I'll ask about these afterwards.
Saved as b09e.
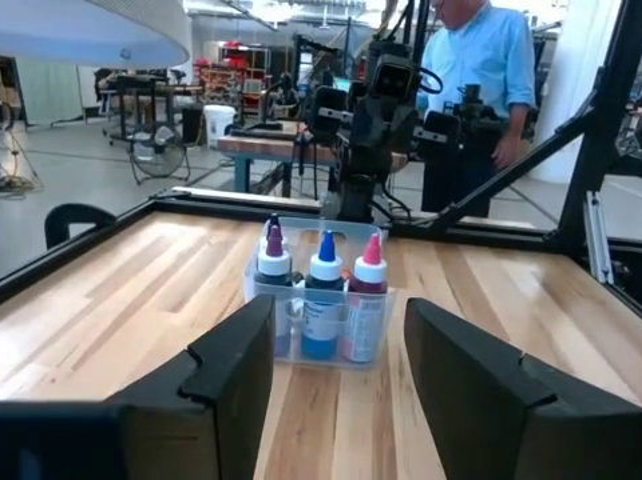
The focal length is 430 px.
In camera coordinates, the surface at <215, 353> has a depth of 7.2 cm.
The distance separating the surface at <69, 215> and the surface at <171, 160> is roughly 347.8 cm.
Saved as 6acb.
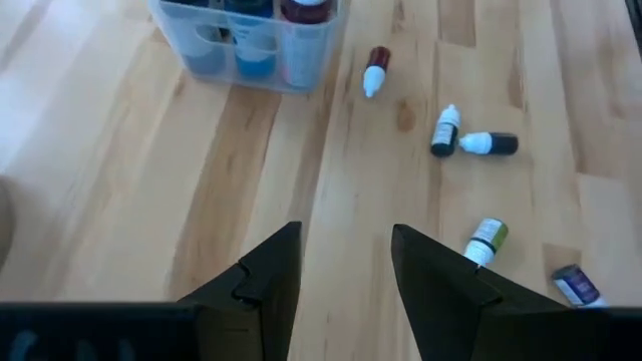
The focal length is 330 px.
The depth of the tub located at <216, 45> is 23.1 cm.
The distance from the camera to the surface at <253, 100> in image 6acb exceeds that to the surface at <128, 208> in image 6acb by 4.3 cm.
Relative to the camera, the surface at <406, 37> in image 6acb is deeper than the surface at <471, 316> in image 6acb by 25.6 cm.
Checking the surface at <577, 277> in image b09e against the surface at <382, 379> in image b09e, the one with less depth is the surface at <382, 379> in image b09e.
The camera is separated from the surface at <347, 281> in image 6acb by 22.7 cm.
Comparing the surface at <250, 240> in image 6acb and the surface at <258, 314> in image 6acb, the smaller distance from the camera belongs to the surface at <258, 314> in image 6acb.
